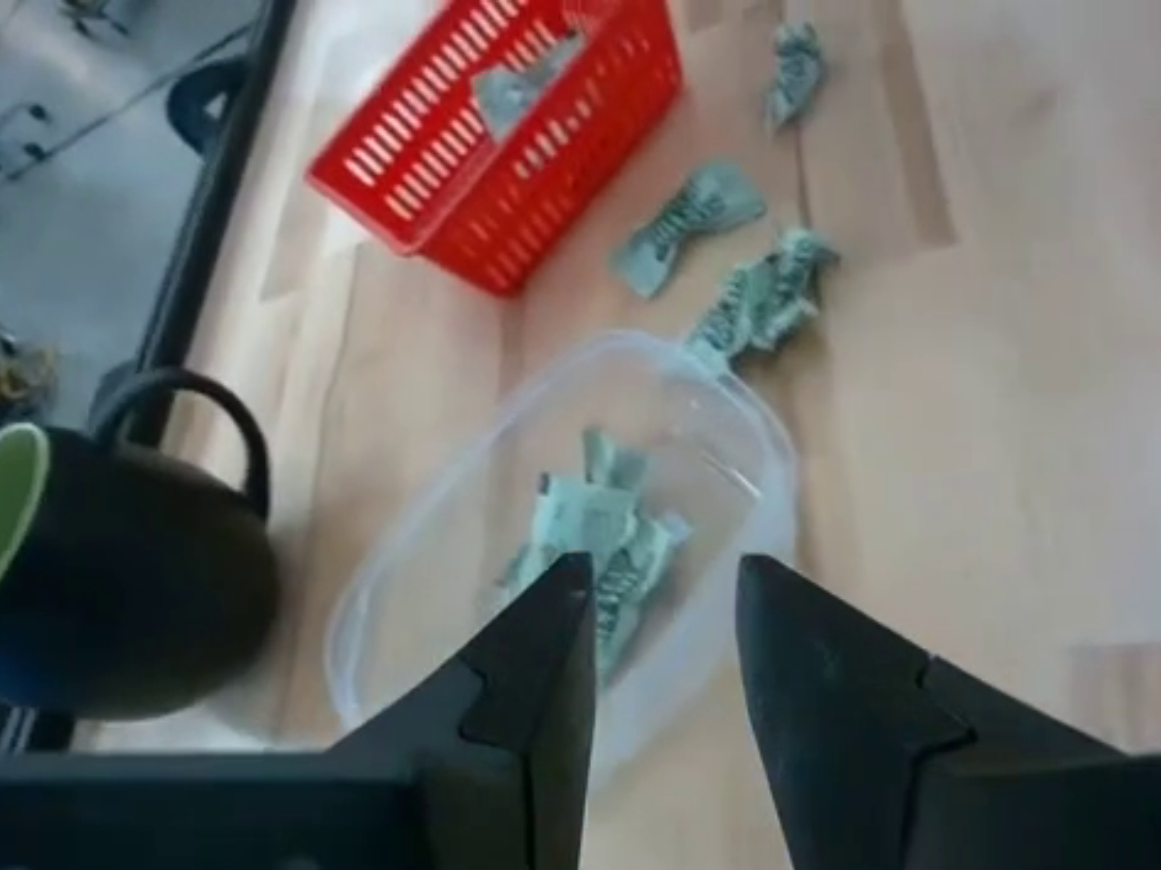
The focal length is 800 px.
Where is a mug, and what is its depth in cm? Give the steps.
Position in the image: (87, 586)
Edges: (66, 432), (91, 716)
Size in pixels = √((91 - 66)² + (716 - 432)²) = 285 px
Physical size ≈ 10.0 cm
Distance from the camera = focal length · physical size / size in pixels = 800 · 10.0 / 285 = 28.1 cm
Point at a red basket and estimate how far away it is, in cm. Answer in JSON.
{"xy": [471, 200], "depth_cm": 29.9}
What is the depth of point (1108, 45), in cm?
25.0
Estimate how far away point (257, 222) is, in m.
0.484
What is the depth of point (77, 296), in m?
2.649
